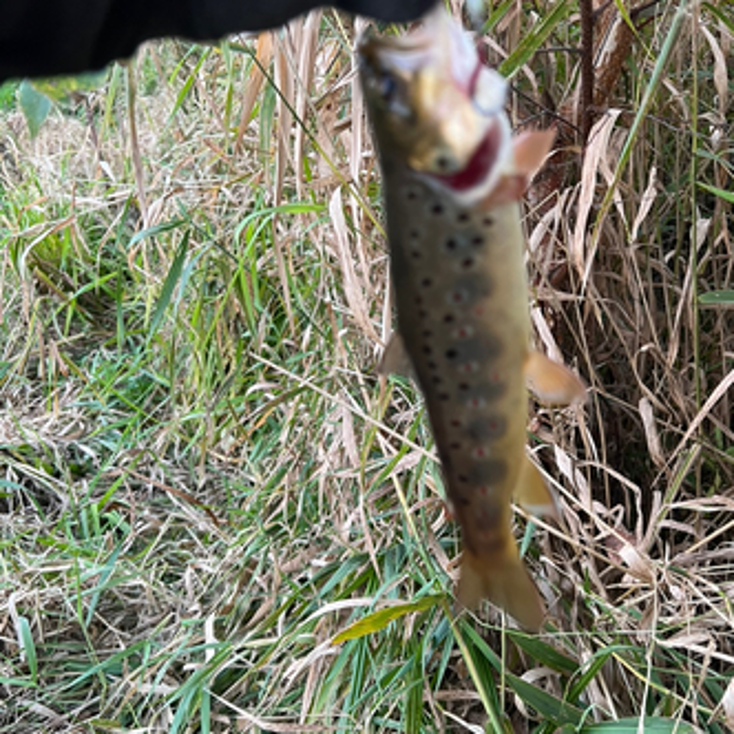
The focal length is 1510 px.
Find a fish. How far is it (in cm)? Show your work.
Location: (465, 288)
Endpoints: (425, 18), (522, 624)
Size in the image = √((522 − 425)² + (624 − 18)²) = 614 px
True size ≈ 16.5 cm
Depth = focal length × true size / size in the image = 1510 × 16.5 / 614 = 40.6 cm
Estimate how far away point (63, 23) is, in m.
0.373
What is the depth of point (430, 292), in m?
0.410
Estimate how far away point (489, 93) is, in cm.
39.1
